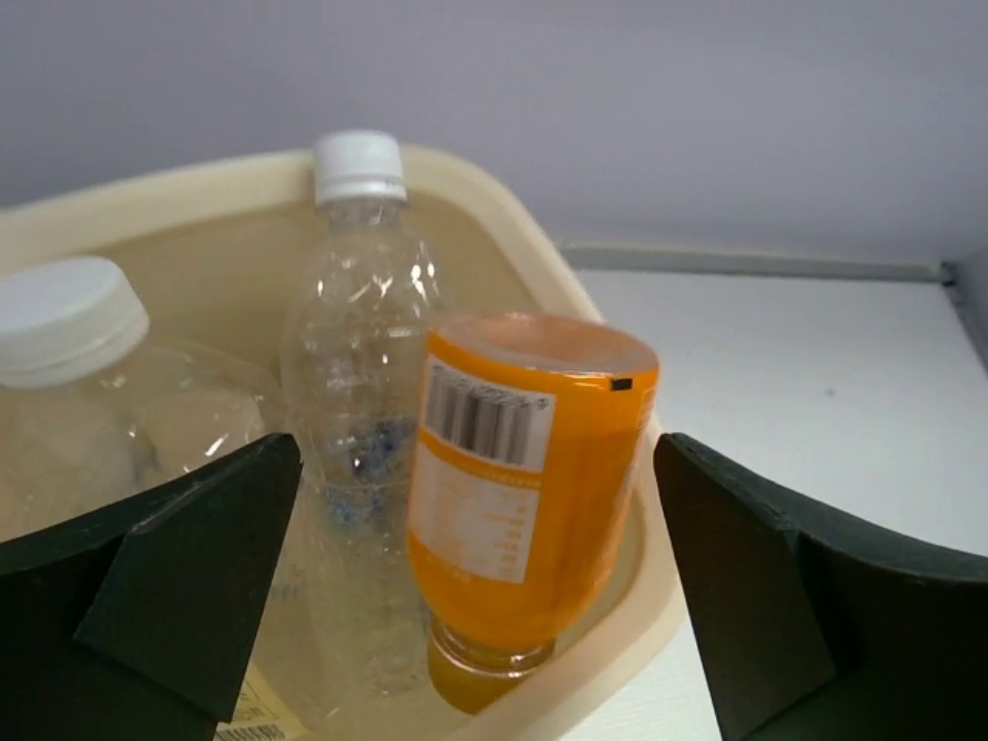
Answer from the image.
Where does the orange bottle sit laterally compared with the fingertips? (in centimetres) Just the number. Use signs: + is right.
Answer:
+1.3
Tell me the gap between the fingertips and the bin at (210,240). (in centimetres) Just the number.
Answer:
12.2
